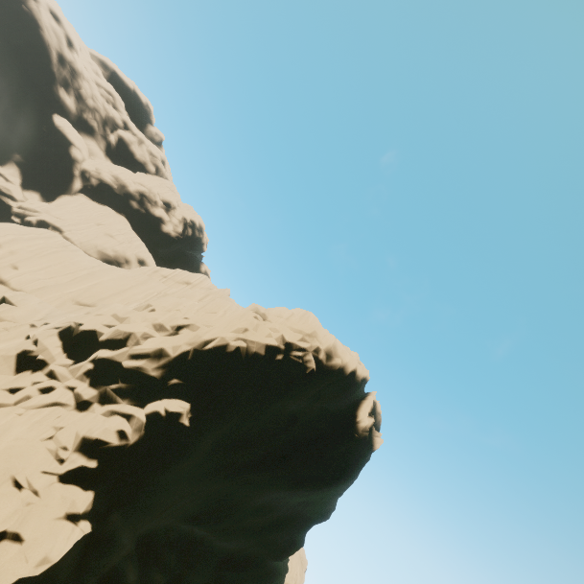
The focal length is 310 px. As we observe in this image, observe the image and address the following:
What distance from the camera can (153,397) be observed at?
16.2 meters

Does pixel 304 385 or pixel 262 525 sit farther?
pixel 262 525

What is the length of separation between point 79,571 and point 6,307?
15.4 m

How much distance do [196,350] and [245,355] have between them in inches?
106

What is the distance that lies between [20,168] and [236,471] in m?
88.0

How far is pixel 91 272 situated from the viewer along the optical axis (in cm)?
3083

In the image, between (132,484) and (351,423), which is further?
(351,423)

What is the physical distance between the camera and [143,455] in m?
15.1

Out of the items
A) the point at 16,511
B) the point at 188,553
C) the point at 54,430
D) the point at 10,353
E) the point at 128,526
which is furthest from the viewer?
the point at 188,553

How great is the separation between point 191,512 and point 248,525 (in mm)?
4096

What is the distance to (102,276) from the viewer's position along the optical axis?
31231 millimetres

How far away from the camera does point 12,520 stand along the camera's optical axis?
11.4m

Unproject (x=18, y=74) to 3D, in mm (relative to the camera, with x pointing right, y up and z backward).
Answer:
(-64787, 51625, -71410)

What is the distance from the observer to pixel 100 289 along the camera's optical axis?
29.3 meters

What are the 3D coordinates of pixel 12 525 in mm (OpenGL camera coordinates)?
(-10118, -8430, -11218)

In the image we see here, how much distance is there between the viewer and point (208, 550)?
2179 centimetres

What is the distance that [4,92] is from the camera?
231ft

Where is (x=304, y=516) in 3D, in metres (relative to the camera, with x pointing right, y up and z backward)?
(0.91, -16.72, -23.22)

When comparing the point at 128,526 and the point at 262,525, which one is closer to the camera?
the point at 128,526

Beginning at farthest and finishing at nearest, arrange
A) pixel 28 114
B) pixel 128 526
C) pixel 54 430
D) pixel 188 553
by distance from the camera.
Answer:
1. pixel 28 114
2. pixel 188 553
3. pixel 128 526
4. pixel 54 430

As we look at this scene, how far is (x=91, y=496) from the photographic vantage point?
44.4ft

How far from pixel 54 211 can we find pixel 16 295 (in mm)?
61573

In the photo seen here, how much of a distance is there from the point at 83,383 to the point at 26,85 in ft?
310
